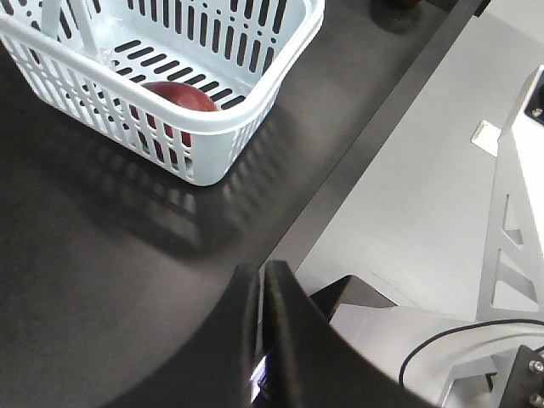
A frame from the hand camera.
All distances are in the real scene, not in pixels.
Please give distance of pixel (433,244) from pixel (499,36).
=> 104 centimeters.
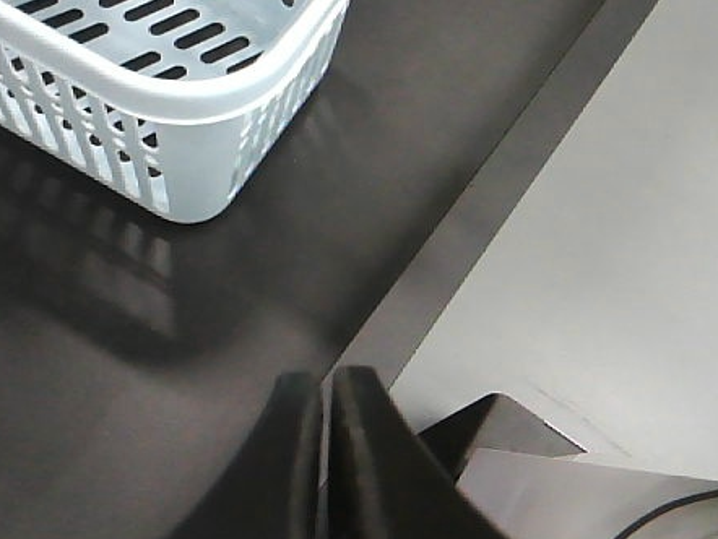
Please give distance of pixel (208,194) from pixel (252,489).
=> 29 centimeters.
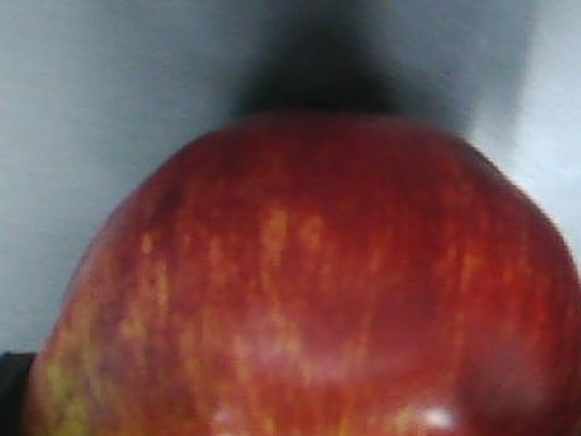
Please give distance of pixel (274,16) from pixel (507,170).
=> 5 centimeters.
